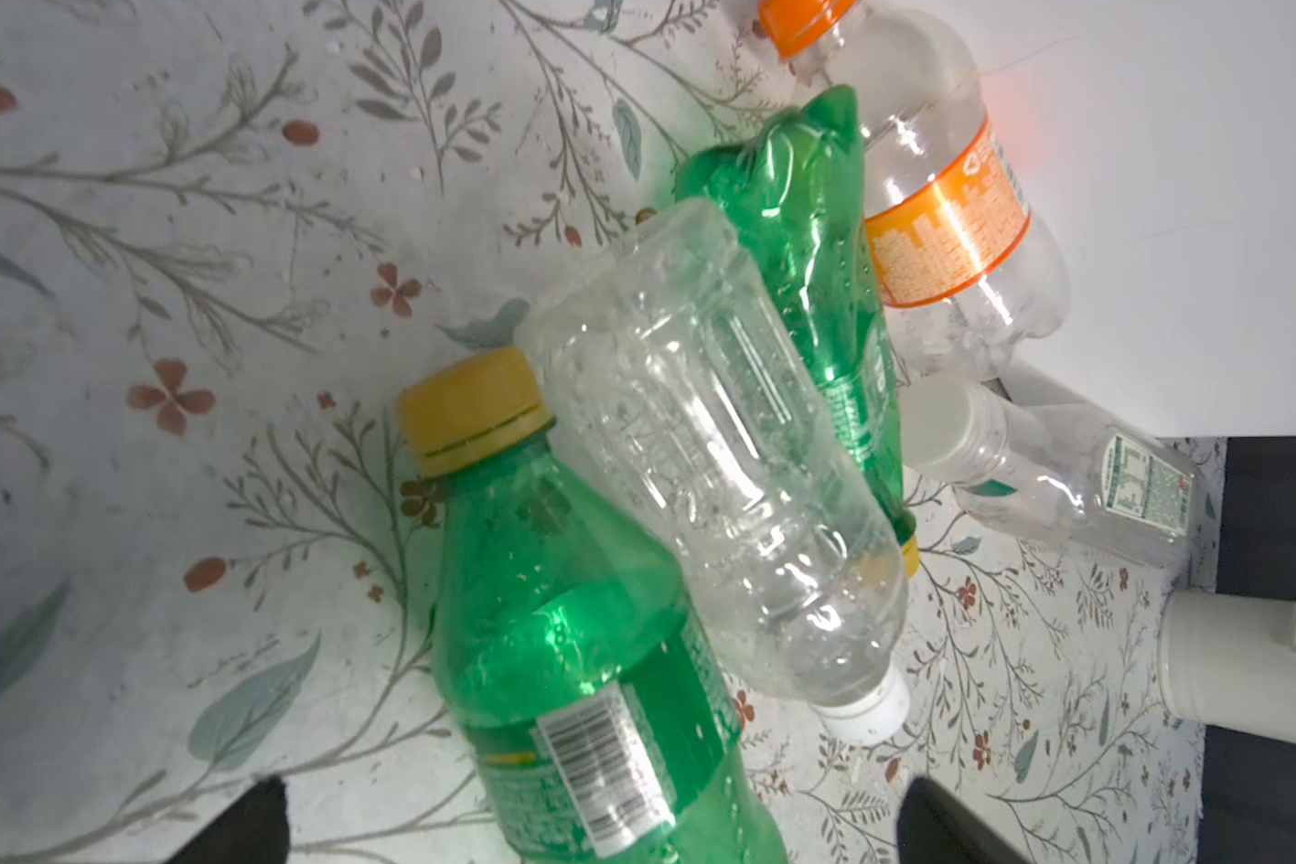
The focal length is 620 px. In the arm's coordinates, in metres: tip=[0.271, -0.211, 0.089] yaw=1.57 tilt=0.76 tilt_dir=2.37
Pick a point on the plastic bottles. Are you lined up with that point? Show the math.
Plastic bottles: pixel (718, 486)
Spot straight below the gripper: (494, 754)
Offset right in the picture: about 0.053 m
Offset up in the picture: about 0.049 m
Picture right, in the arm's axes = (cos(yaw), sin(yaw)) = (cos(1.57), sin(1.57)) = (0.001, 1.000)
Picture up, in the arm's axes = (-sin(yaw), cos(yaw)) = (-1.000, 0.001)
Move = offset right * picture right + offset up * picture up = 0.053 * (0.001, 1.000) + 0.049 * (-1.000, 0.001) = (-0.049, 0.053) m
Target = tip + move = (0.271, -0.211) + (-0.049, 0.053) = (0.222, -0.158) m
Length of the move = sqrt((-0.049)^2 + 0.053^2) = 0.072 m
Lined up (within 0.02 m)? 0.072 >= 0.02, so no
